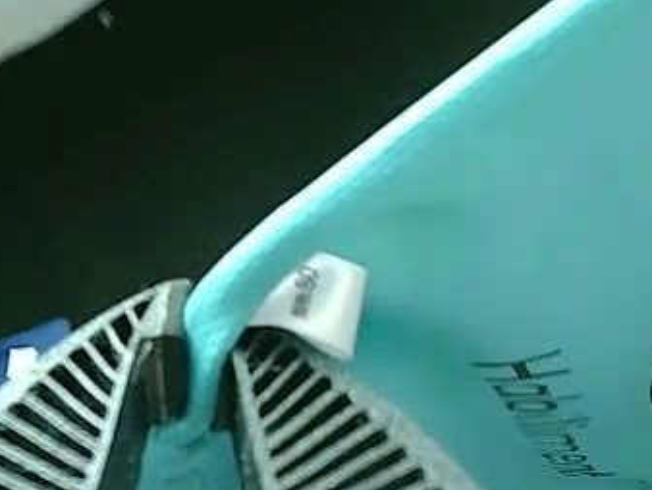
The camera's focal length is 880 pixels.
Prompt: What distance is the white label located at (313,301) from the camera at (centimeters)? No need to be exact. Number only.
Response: 13

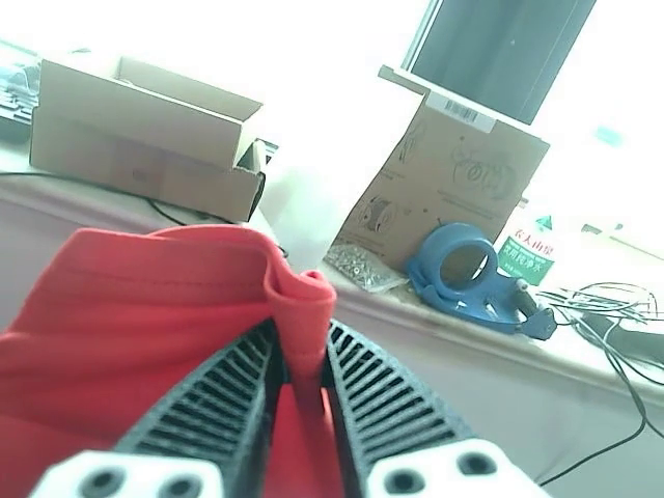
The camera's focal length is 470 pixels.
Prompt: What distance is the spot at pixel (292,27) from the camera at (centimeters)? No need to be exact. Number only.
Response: 84

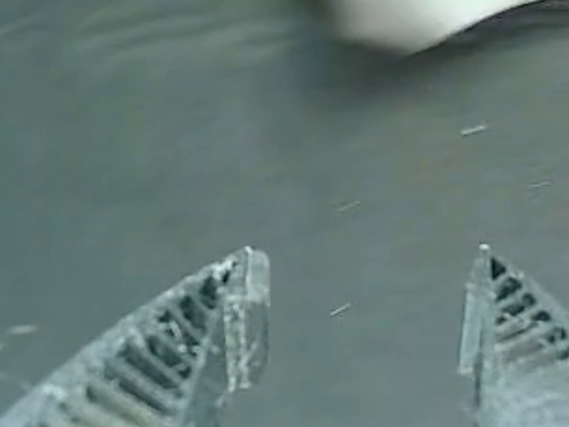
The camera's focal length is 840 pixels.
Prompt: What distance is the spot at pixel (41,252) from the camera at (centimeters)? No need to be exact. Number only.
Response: 29

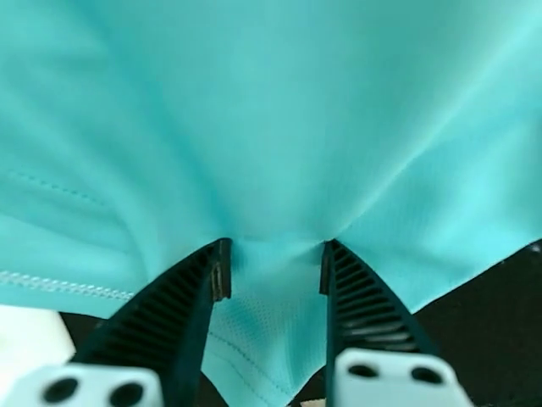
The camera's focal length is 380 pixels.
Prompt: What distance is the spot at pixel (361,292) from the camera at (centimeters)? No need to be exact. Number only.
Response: 10

